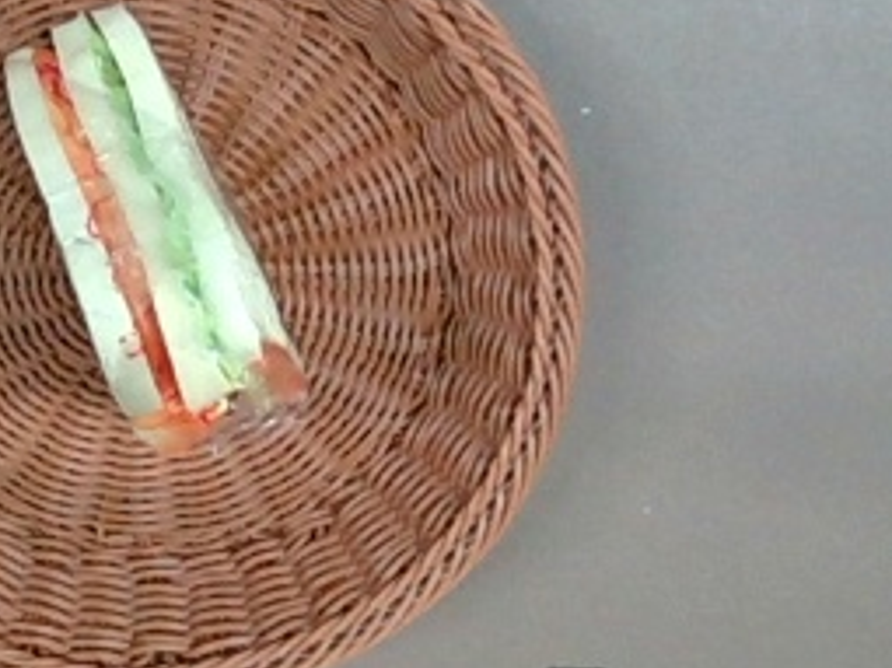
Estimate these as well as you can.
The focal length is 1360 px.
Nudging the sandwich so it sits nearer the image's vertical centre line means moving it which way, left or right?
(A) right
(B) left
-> A
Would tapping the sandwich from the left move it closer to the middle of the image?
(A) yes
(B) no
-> A
